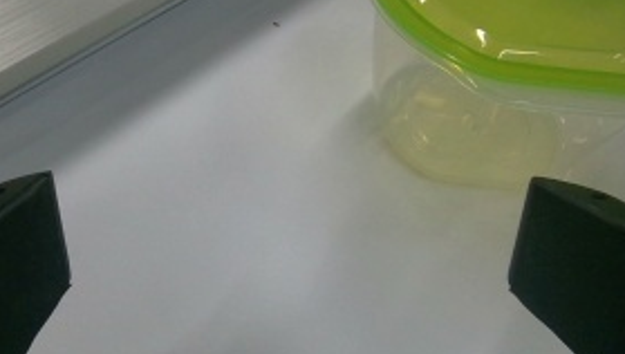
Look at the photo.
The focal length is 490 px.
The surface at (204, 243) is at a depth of 16 centimeters.
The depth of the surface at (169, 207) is 16 centimeters.
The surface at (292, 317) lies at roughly 14 centimeters from the camera.
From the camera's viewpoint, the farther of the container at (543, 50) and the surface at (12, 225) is the container at (543, 50).
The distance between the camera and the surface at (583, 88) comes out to 12 centimeters.
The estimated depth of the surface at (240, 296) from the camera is 15 centimeters.
